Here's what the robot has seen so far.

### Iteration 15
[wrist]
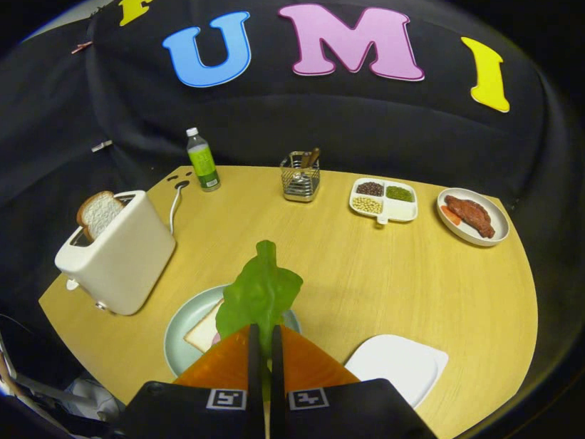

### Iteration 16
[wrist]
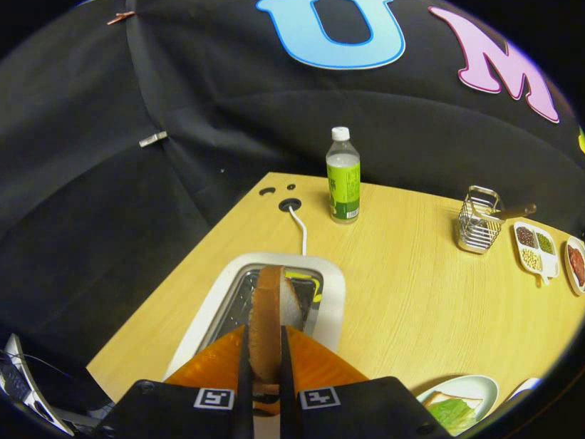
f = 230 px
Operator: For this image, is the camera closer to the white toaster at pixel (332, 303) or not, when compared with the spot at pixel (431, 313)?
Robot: Yes
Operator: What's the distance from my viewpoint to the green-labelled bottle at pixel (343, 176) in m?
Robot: Around 0.408 m
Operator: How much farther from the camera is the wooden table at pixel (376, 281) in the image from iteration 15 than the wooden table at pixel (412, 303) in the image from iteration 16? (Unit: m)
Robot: 0.055 m
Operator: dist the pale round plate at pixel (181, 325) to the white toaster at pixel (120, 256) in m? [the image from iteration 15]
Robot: Around 0.162 m
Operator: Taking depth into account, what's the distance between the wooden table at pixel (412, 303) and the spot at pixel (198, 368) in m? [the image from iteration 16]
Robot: Around 0.333 m
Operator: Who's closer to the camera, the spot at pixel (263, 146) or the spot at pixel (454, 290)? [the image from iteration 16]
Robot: The spot at pixel (454, 290)
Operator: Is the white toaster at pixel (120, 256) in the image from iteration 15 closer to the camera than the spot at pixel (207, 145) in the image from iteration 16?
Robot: Yes
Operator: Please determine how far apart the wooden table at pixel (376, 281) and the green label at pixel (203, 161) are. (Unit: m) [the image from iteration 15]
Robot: Around 0.545 m
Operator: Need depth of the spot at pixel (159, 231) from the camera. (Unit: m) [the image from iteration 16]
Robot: Around 0.773 m
